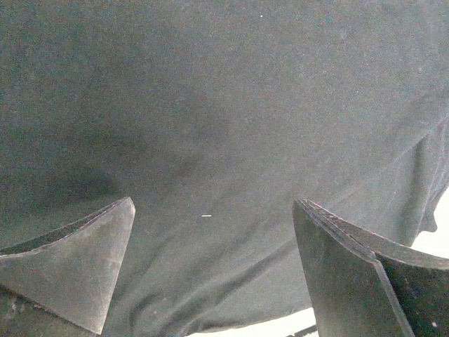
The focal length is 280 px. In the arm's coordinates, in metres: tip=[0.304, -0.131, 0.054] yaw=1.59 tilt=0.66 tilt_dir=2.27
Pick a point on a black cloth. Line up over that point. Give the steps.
Black cloth: at (228, 110)
Spot straight below the gripper: (186, 178)
Gap right in the picture ≈ 0.031 m
Gap up in the picture ≈ 0.039 m
Picture right, in the arm's axes = (cos(yaw), sin(yaw)) = (cos(1.59), sin(1.59)) = (-0.019, 1.000)
Picture up, in the arm's axes = (-sin(yaw), cos(yaw)) = (-1.000, -0.019)
Move = gap right × picture right + gap up × picture up = 0.031 × (-0.019, 1.000) + 0.039 × (-1.000, -0.019) = (-0.040, 0.030) m
Goal = tip + move = (0.304, -0.131) + (-0.040, 0.030) = (0.264, -0.101) m
Length of the move = √((-0.040)² + 0.030²) = 0.050 m
Lined up before the move (within 0.02 m)? 0.050 ≥ 0.02, so no
